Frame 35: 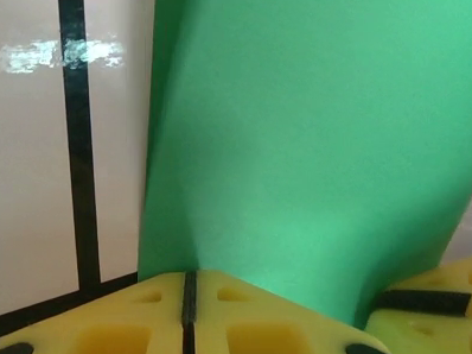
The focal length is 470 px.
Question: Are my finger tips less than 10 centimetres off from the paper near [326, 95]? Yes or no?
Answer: yes

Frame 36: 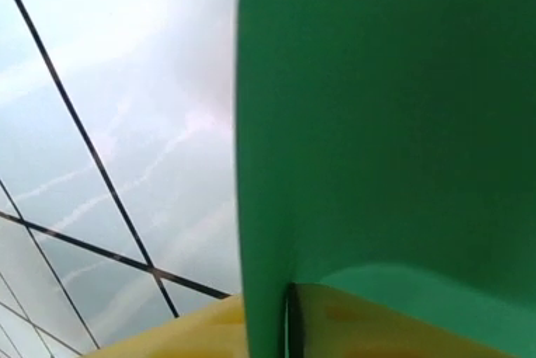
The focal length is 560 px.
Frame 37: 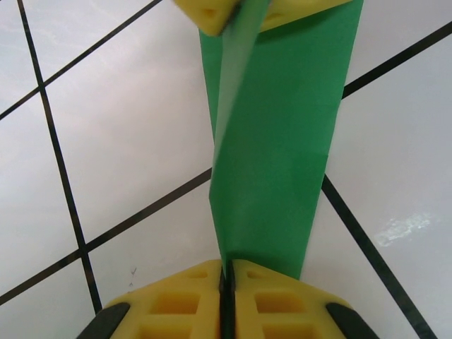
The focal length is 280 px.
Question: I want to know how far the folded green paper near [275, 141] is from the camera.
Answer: 10.2 centimetres

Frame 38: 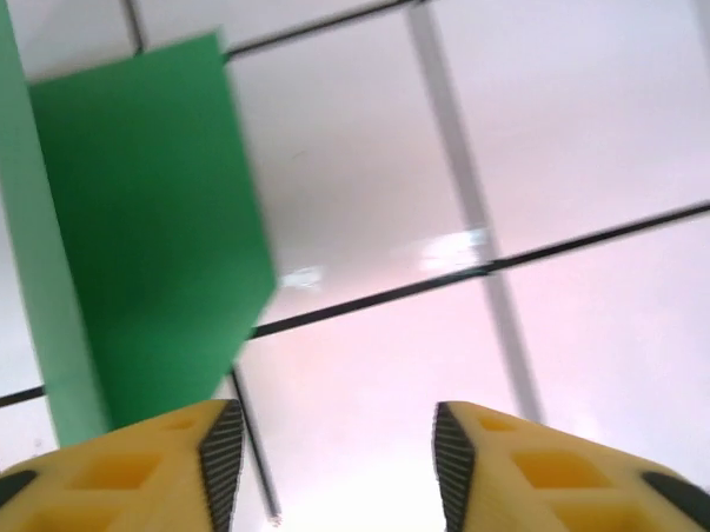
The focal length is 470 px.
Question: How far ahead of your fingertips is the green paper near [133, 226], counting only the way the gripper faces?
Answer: 8.9 centimetres

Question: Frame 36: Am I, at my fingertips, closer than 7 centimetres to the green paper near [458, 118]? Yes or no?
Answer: yes

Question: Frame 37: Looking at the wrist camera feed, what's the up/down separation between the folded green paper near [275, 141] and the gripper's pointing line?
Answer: up by 3.7 centimetres

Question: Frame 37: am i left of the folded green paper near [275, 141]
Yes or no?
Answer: yes

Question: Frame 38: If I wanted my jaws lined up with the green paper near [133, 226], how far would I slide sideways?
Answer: left by 7.5 centimetres

